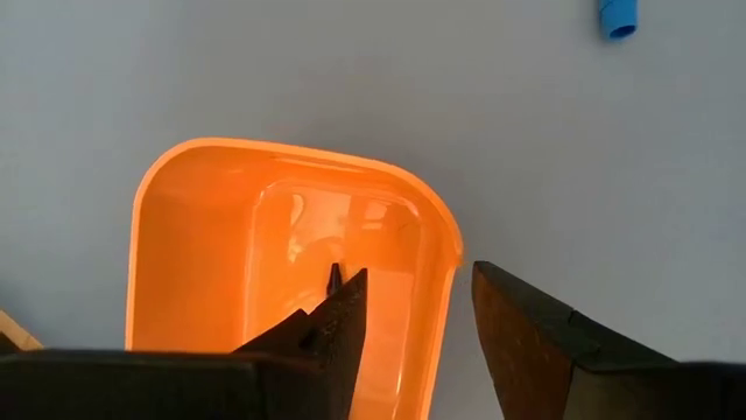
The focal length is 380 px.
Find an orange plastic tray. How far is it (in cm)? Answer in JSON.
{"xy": [260, 210], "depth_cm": 17.0}
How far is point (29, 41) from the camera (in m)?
0.192
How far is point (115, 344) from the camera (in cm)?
20.8
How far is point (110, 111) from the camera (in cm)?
18.8
